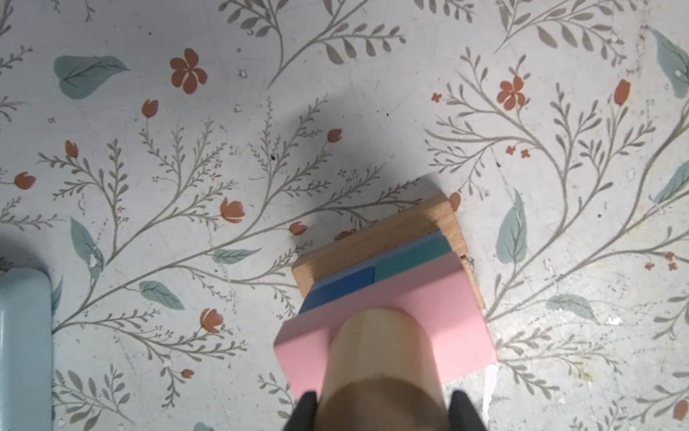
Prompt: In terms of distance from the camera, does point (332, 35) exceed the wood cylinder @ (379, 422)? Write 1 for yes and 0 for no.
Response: 1

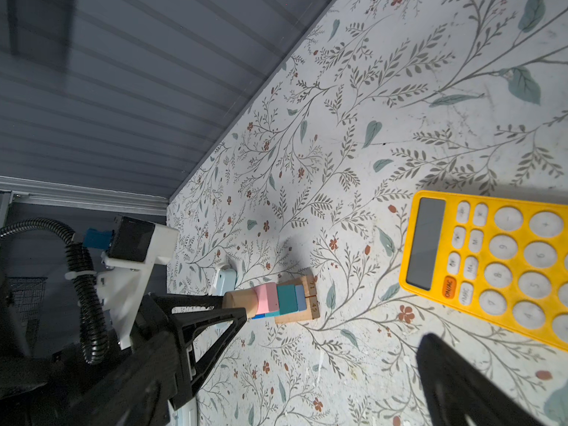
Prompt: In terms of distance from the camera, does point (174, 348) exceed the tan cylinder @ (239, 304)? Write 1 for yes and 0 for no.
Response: 0

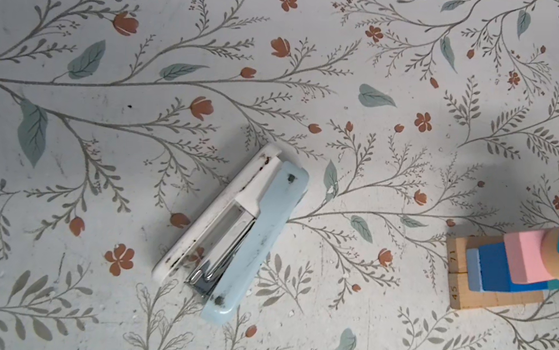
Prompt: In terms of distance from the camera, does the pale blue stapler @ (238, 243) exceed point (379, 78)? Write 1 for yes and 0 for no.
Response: 0

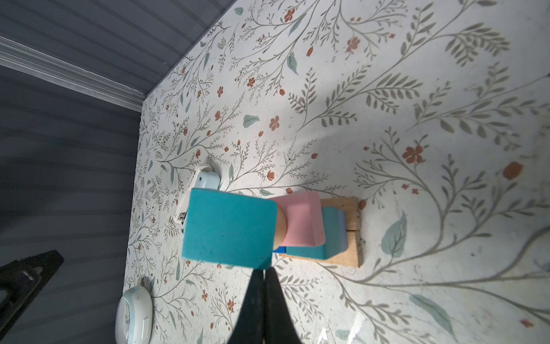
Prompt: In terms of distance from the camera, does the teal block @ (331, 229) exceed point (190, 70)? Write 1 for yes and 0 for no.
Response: 0

